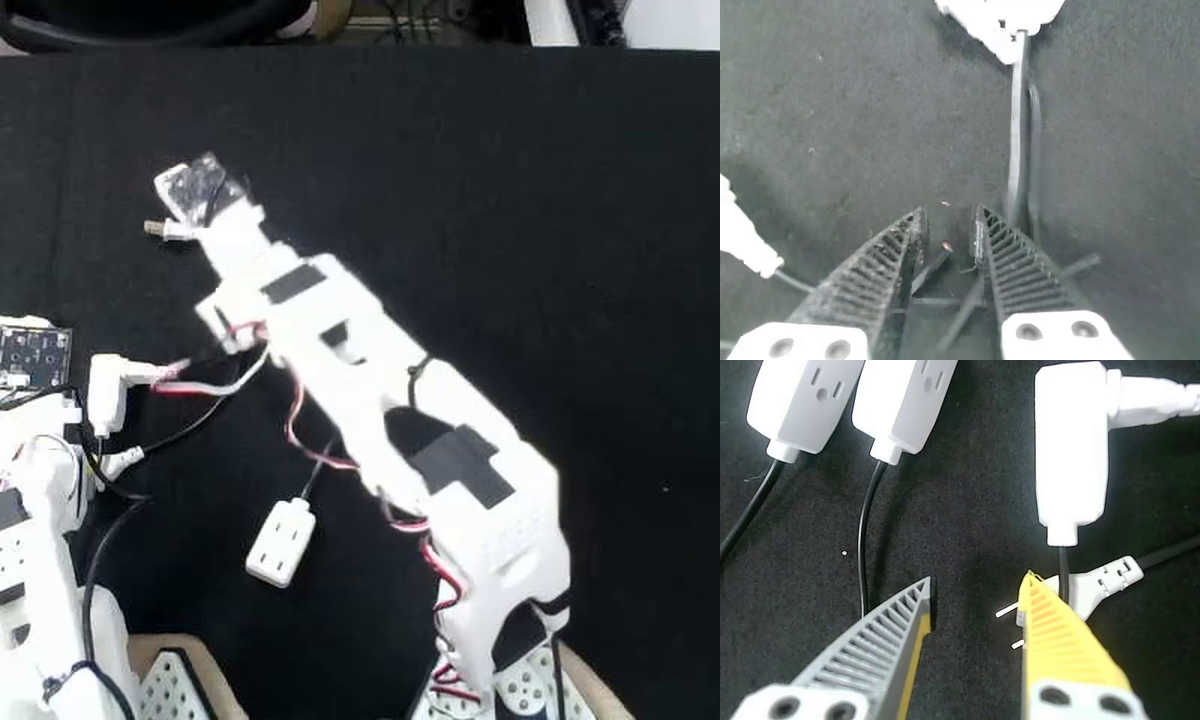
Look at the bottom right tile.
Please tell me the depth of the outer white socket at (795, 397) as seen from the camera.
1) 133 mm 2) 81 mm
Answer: 1
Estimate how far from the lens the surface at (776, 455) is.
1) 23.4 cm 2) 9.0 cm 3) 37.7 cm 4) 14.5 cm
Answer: 4
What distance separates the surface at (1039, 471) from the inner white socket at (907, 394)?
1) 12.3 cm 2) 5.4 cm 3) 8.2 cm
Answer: 2
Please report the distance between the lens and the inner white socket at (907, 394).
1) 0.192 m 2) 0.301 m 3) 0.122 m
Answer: 3
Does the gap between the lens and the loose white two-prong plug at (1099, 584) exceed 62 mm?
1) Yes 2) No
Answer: 1
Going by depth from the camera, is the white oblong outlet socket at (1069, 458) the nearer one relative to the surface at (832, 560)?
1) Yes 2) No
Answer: 1
